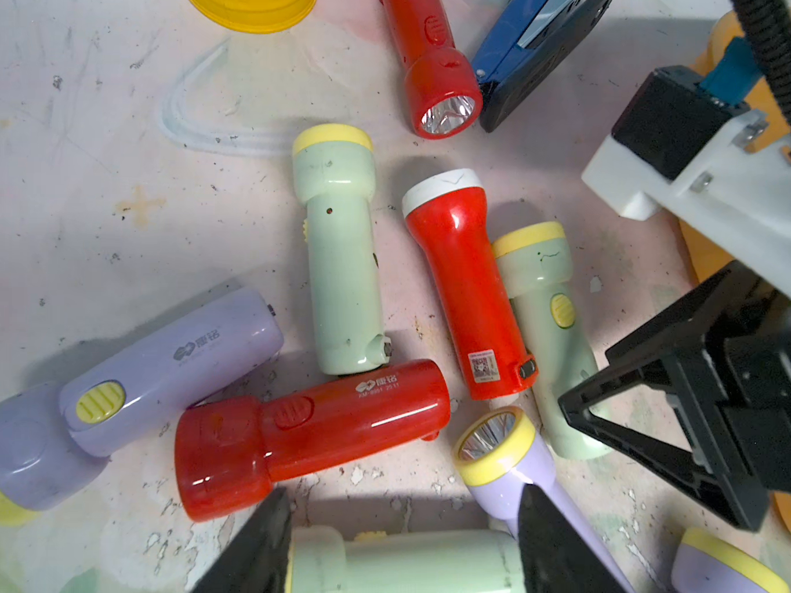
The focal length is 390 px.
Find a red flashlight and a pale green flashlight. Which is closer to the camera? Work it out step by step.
Red flashlight: pixel (442, 87), depth ≈ 23.0 cm
Pale green flashlight: pixel (333, 159), depth ≈ 20.0 cm
Depths: 20.0 < 23.0
Answer: pale green flashlight
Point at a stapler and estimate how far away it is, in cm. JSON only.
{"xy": [546, 21], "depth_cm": 28.2}
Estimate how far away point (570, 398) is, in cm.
19.7
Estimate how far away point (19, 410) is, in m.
0.152
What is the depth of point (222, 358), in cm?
17.5
